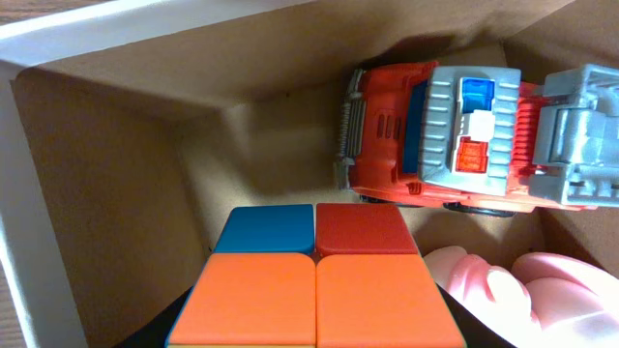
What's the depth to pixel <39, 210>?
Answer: 2.5 in
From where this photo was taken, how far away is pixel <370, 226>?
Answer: 3.2 in
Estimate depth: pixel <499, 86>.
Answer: 3.9 in
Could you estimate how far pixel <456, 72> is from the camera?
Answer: 4.0 in
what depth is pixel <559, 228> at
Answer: 6.2 in
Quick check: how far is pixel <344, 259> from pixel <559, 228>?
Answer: 5.7 in
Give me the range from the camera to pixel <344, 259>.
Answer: 2.8 in
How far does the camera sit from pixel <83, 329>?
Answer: 2.7 in
